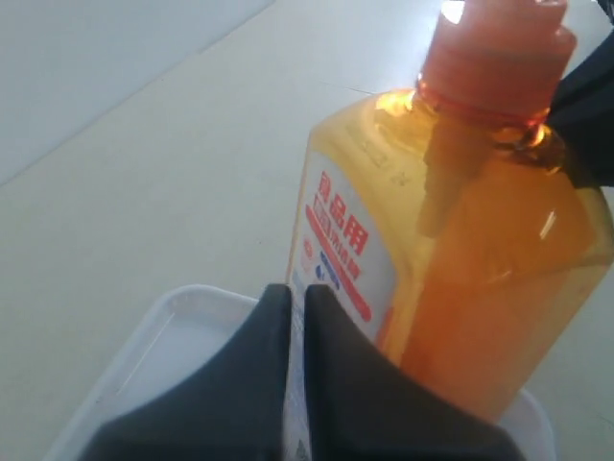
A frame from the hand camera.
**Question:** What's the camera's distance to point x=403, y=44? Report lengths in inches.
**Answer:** 30 inches.

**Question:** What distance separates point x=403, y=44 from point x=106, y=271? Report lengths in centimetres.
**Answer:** 61 centimetres.

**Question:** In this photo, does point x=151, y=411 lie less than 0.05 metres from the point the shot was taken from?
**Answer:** Nope.

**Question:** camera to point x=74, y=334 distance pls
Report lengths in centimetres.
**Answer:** 30 centimetres.

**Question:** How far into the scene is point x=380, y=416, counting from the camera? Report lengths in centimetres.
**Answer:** 6 centimetres.

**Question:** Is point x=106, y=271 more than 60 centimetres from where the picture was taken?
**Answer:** Nope.

